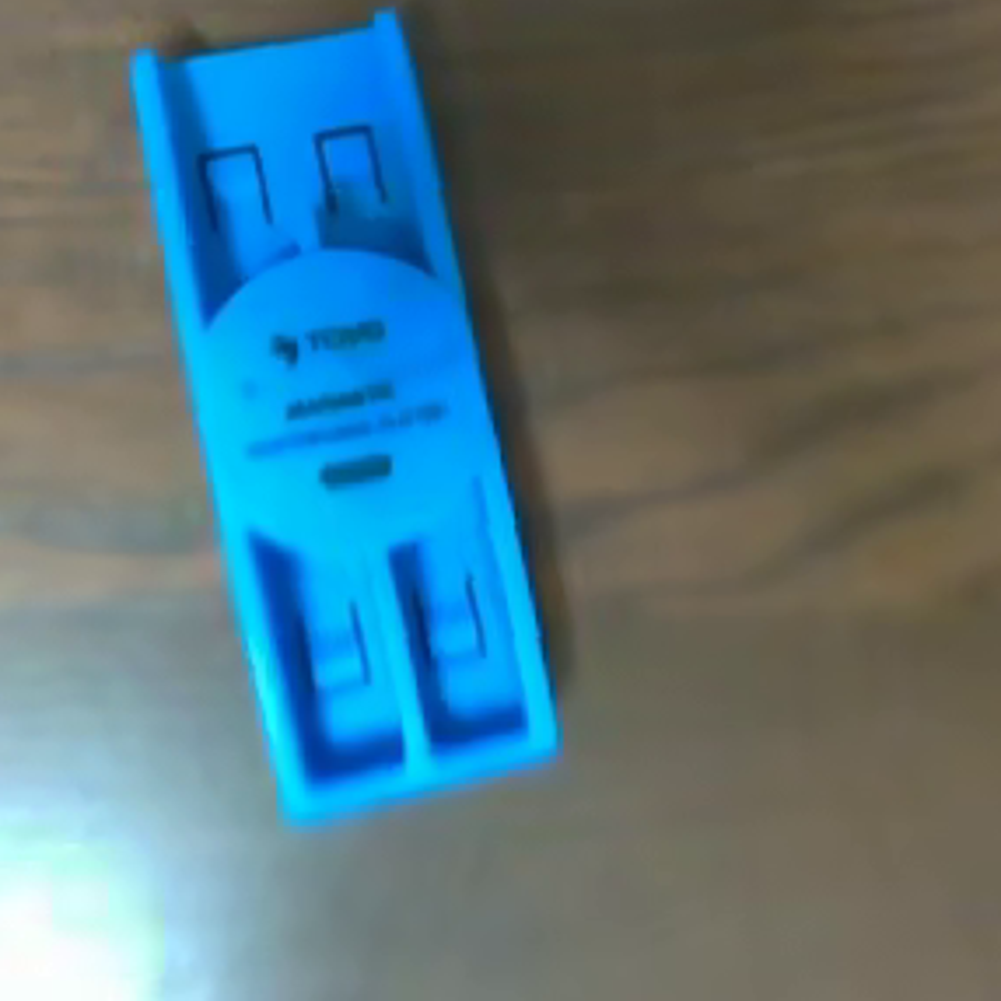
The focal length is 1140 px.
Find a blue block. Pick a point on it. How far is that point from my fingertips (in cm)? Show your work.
Where the fingertips would meet: at (487, 783), depth ≈ 9.5 cm
Blue block: at (365, 512), depth ≈ 19.9 cm
Ahead = object depth - fingertip depth = 19.9 - 9.5 = 10.4 cm
Right of the fingertips ≈ -2.2 cm
Down from the fingertips ≈ -0.9 cm
Distance = √(ahead² + right² + down²) = √(10.4² + (-2.2)² + (-0.9)²) = 10.7 cm
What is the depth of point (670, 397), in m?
0.236
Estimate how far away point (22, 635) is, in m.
0.217
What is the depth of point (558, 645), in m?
0.230
